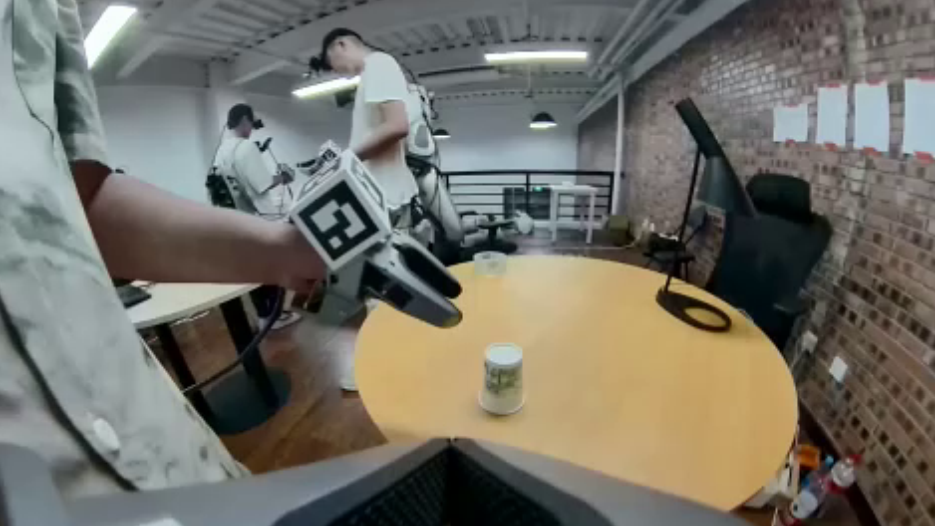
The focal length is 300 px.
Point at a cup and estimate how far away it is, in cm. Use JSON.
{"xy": [503, 377], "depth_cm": 39.9}
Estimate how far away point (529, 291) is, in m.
0.808
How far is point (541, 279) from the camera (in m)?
0.878
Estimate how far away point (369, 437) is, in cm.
122.3
